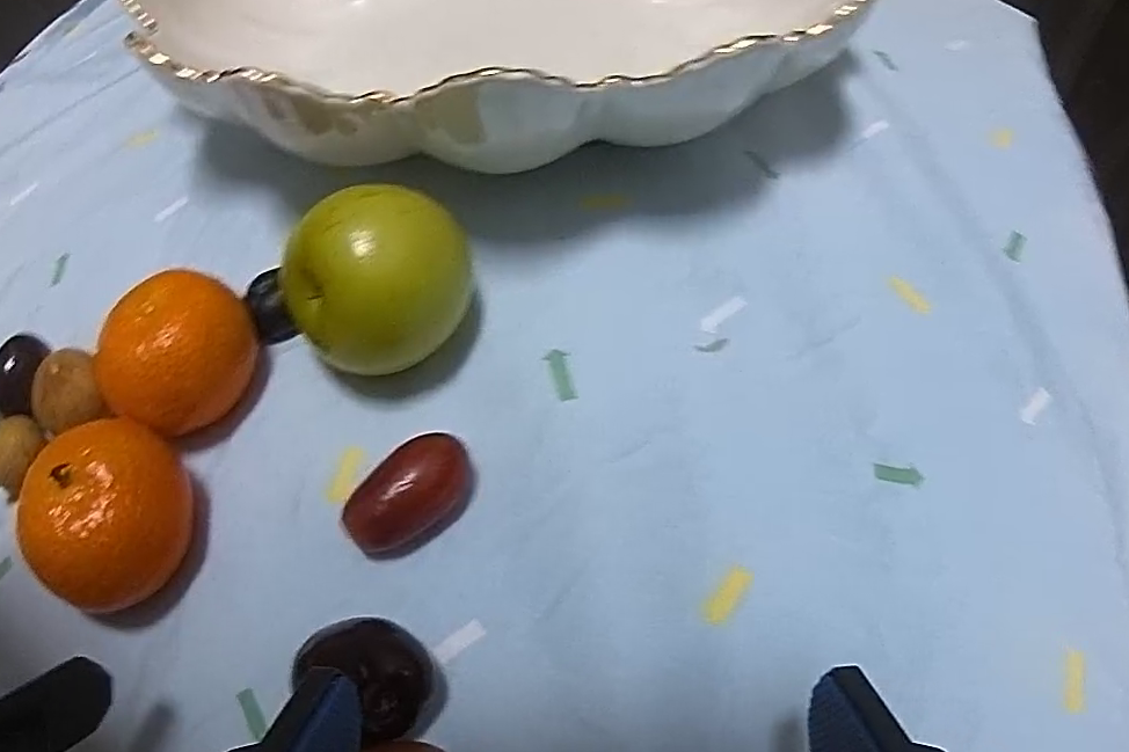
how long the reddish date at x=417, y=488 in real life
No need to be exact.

3 cm.

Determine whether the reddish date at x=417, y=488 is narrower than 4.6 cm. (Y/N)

Y.

